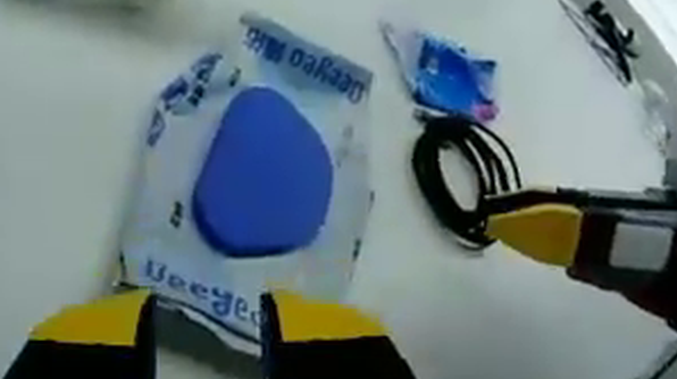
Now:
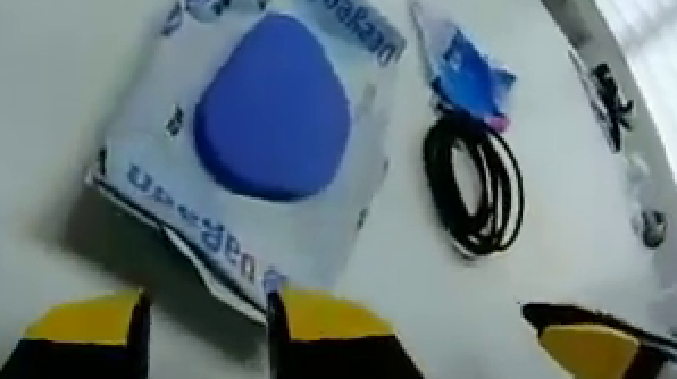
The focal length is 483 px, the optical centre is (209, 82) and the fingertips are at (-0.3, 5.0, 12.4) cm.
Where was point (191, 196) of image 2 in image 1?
[200, 273]
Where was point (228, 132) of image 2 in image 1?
[223, 209]
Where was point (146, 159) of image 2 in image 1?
[158, 253]
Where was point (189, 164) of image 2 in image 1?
[195, 246]
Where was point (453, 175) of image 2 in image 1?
[442, 180]
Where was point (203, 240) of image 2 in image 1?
[214, 309]
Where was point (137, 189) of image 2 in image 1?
[154, 281]
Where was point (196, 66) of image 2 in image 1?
[185, 160]
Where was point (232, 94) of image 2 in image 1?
[221, 174]
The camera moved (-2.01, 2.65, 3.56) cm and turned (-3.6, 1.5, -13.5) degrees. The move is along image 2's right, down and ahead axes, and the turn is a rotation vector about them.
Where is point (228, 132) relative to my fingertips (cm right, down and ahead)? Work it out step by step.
In image 1: (223, 209)
Lens distortion: small
Corrected for the turn = (223, 209) rotated by (3.6, -1.5, 13.5) degrees = (184, 176)
Disparity in x = 184 - 228 = -44 px
Pixels from centre = 184 - 209 = -25 px
Depth = (focal length · move right - pixels from centre · move ahead) / disparity = (483 · (-2.01) - (-25) · 3.56) / (-44) = (-970.83 - (-89)) / (-44) = -881.83 / (-44) = 20.0 cm
Right of the camera = (x - centre x) · depth / focal length = (228 - 209) · 20.0 / 483 = 0.8 cm
Down from the camera = (y - centre y) · depth / focal length = (132 - 82) · 20.0 / 483 = 2.1 cm
From the fingertips = (right, down, depth) - fingertips = (0.8, 2.1, 20.0) - (-0.3, 5.0, 12.4) = (1.1, -2.9, 7.6) cm
Would the fingertips close on that exact spot? no
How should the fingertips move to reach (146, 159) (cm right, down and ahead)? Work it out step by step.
In image 1: (158, 253)
Lens distortion: too large to triangulate
Depth ≈ 15.8 cm
Right of the camera = (x - centre x) · depth / focal length = (146 - 209) · 15.8 / 483 = -2.1 cm
Down from the camera = (y - centre y) · depth / focal length = (159 - 82) · 15.8 / 483 = 2.5 cm
From the fingertips = (right, down, depth) - fingertips = (-2.1, 2.5, 15.8) - (-0.3, 5.0, 12.4) = (-1.8, -2.5, 3.4) cm
Would the fingertips close on that exact spot? no
